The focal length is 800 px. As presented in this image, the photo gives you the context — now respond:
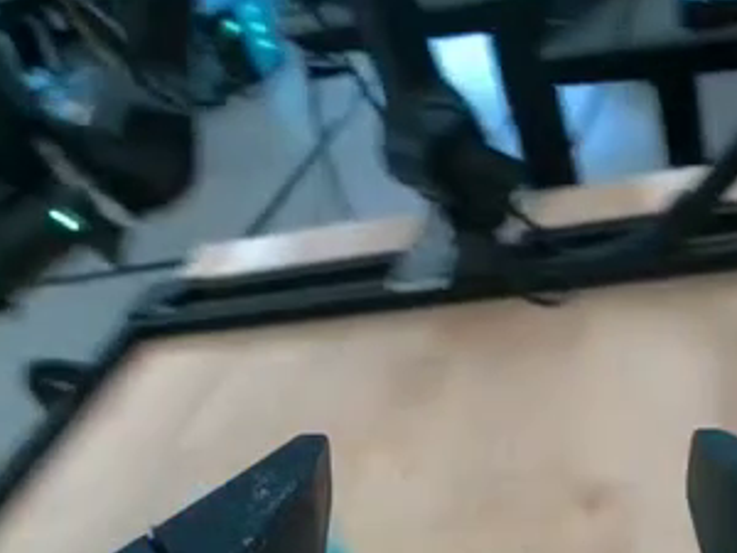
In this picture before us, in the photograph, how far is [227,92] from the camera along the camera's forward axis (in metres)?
5.106

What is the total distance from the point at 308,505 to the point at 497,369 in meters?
0.499

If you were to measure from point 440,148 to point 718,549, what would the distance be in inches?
20.56

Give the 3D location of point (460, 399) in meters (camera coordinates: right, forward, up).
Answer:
(0.067, 0.565, -0.088)

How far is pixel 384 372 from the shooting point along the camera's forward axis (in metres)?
0.623

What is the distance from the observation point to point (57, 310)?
3.220m

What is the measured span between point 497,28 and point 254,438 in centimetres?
61.2

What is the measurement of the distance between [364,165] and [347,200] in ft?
1.095

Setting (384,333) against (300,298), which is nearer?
(384,333)

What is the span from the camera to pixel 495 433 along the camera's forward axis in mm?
522

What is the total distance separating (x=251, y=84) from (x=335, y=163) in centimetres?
190.3

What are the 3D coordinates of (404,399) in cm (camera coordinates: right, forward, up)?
(2.7, 58.7, -9.1)

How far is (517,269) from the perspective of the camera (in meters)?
0.644

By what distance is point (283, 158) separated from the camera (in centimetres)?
377.8

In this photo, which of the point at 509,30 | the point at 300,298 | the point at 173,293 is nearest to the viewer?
the point at 300,298

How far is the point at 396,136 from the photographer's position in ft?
1.990

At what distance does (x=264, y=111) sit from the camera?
4578 millimetres

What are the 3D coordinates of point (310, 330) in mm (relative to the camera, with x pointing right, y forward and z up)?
(-50, 718, -49)

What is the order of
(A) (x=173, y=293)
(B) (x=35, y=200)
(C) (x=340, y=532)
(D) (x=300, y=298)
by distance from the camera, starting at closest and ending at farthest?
(B) (x=35, y=200), (C) (x=340, y=532), (D) (x=300, y=298), (A) (x=173, y=293)

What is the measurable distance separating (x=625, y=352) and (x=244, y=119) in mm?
4211

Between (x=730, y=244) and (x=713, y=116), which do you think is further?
(x=713, y=116)

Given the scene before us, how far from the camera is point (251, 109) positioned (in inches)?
184.00
